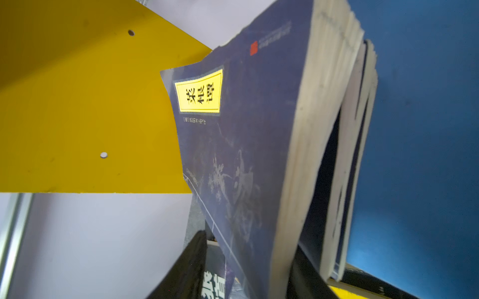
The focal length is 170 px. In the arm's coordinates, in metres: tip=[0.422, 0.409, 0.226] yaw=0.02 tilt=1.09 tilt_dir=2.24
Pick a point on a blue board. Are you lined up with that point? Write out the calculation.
Blue board: pixel (415, 237)
Spot straight below the gripper: (304, 227)
Offset right in the image ≈ 0.066 m
Offset up in the image ≈ 0.001 m
Image right, in the arm's axes = (cos(yaw), sin(yaw)) = (cos(0.02), sin(0.02)) = (1.000, 0.020)
Image up, in the arm's axes = (-sin(yaw), cos(yaw)) = (-0.020, 1.000)
Move = offset right × image right + offset up × image up = 0.066 × (1.000, 0.020) + 0.001 × (-0.020, 1.000) = (0.066, 0.002) m
Goal = tip + move = (0.422, 0.409) + (0.066, 0.002) = (0.488, 0.411) m
Distance to move = √(0.066² + 0.002²) = 0.066 m
Lined up (within 0.02 m)? 0.066 ≥ 0.02, so no
